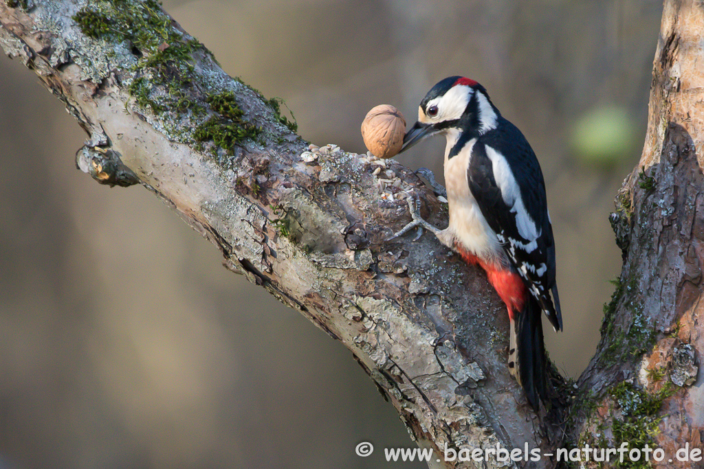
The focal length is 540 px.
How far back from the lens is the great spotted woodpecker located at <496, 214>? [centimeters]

35.4

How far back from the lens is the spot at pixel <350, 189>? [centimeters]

31.3

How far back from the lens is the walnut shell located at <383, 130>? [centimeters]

35.4

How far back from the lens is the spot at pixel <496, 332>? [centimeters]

30.6

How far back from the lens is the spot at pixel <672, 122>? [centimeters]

30.1

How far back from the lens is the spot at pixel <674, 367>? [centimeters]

27.7

